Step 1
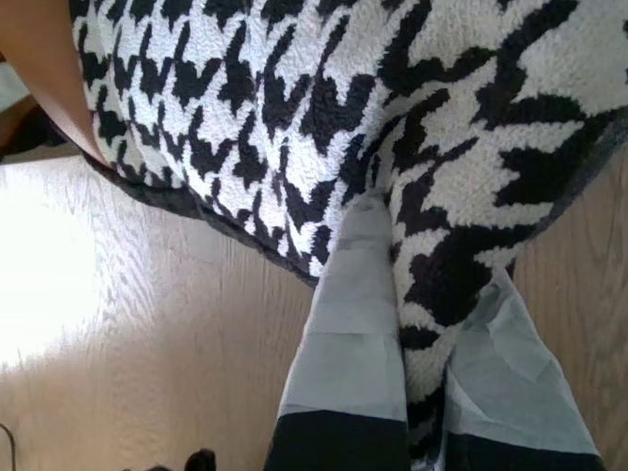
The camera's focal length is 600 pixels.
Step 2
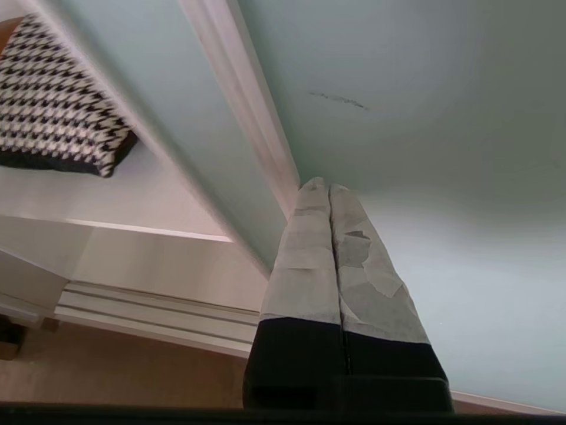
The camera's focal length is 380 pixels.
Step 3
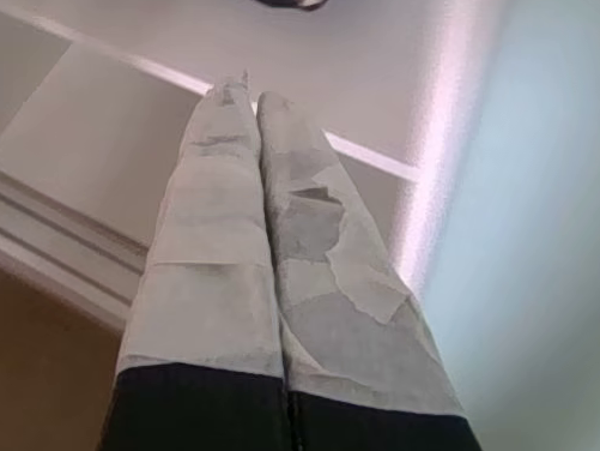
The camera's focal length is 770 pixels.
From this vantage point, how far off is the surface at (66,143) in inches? Somewhere near 41.1 inches.
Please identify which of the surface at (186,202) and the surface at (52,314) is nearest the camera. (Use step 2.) Closer: the surface at (186,202)
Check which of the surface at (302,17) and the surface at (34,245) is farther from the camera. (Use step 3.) The surface at (34,245), I'd say.
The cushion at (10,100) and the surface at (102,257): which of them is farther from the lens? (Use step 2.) That would be the surface at (102,257).
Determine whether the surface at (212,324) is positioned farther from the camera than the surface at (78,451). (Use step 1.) no
